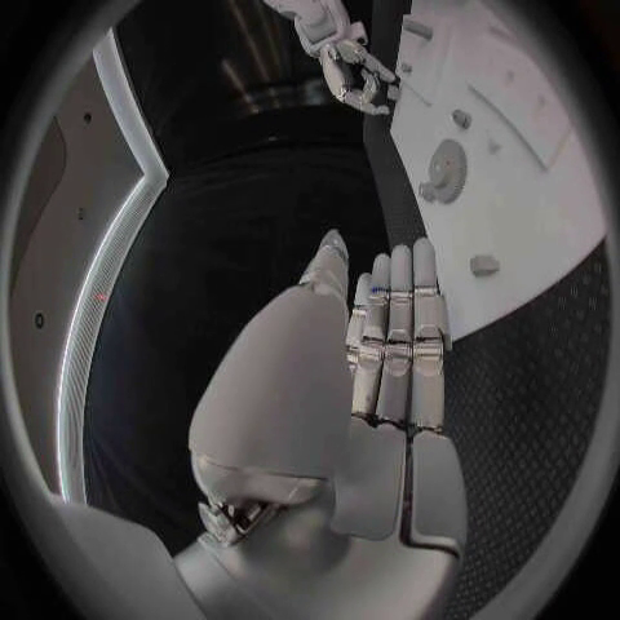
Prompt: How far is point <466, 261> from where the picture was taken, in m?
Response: Approximately 0.144 m.

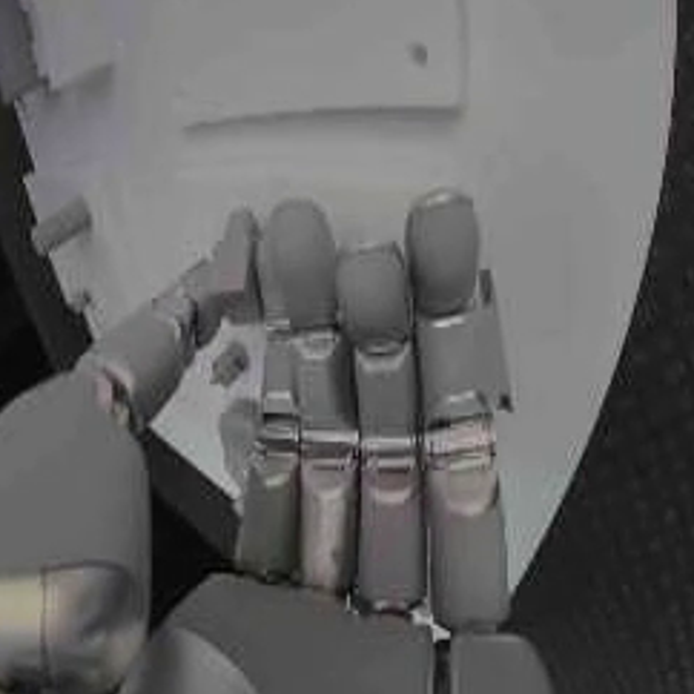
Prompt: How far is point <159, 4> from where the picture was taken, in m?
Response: Approximately 0.112 m.

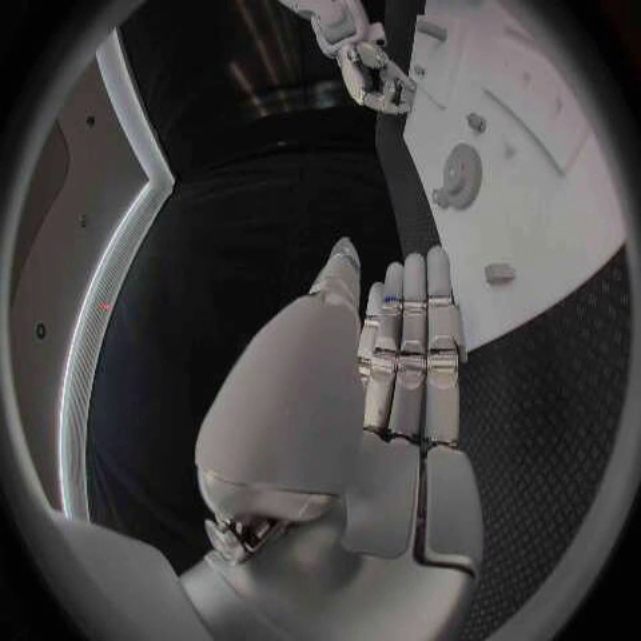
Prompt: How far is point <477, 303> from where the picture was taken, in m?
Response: Approximately 0.155 m.

